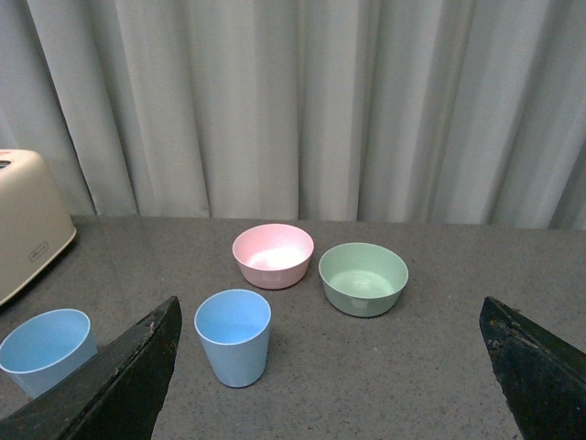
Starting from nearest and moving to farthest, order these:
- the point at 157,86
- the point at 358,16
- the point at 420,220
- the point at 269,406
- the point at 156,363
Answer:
the point at 156,363, the point at 269,406, the point at 358,16, the point at 157,86, the point at 420,220

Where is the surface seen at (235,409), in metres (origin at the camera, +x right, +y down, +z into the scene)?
(-0.059, 0.190, 0.372)

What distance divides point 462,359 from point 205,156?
20.38 inches

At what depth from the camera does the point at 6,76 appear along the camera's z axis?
0.569 meters

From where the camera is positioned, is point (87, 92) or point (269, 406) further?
point (87, 92)

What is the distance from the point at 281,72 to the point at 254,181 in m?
0.196

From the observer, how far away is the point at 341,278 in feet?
1.782

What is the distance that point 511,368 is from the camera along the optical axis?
3.39 inches

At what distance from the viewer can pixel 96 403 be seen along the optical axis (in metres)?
0.064

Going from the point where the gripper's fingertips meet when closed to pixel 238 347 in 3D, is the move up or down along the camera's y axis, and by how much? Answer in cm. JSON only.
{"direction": "down", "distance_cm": 9.5}

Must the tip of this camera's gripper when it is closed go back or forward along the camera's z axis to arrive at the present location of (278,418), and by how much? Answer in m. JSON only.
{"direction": "forward", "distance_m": 0.263}

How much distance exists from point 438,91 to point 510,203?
0.905ft

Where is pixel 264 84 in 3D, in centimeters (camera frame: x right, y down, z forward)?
(-4.6, -21.7, 56.5)

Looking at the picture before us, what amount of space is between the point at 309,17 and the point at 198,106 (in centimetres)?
22.9

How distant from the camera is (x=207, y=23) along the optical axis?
54.2cm

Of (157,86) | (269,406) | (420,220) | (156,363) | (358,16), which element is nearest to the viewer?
(156,363)

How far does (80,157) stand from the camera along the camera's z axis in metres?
0.643

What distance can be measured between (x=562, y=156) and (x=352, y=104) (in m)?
0.366

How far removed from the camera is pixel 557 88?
0.581 m

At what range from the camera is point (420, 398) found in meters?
0.380

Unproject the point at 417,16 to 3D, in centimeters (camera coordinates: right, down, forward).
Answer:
(18.4, -31.1, 53.9)

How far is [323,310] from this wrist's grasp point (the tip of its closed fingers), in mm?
405

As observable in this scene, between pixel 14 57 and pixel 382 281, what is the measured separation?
65.6cm

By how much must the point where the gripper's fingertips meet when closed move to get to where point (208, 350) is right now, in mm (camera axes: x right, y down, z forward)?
(-92, 102, 259)

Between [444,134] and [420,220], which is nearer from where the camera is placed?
[444,134]

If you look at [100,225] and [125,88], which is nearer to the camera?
[125,88]

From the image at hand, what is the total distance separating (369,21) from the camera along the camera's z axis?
54.0 centimetres
